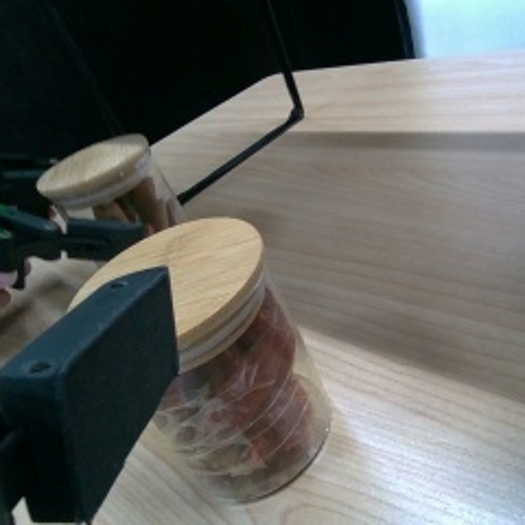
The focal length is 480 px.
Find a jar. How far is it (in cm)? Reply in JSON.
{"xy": [241, 421], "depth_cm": 15.4}
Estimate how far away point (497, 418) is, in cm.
17.4
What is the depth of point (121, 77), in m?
1.249
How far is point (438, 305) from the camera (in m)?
0.228
